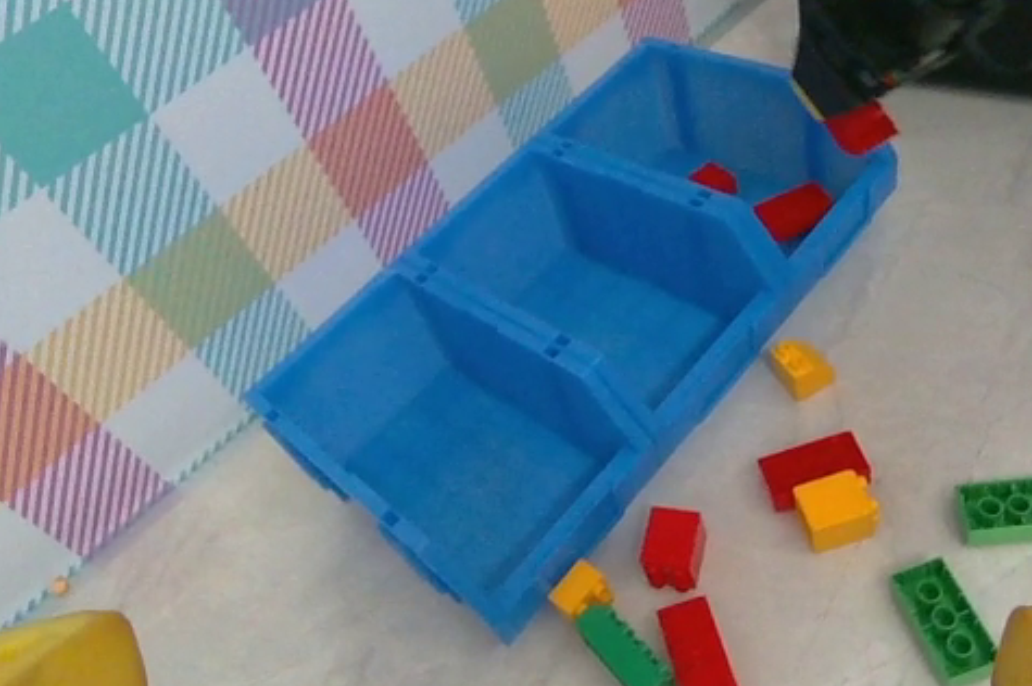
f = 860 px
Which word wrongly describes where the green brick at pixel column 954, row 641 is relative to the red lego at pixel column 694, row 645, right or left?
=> left
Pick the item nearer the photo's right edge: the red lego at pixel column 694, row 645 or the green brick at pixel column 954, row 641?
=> the green brick
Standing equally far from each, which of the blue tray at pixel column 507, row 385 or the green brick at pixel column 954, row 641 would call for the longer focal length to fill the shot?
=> the green brick
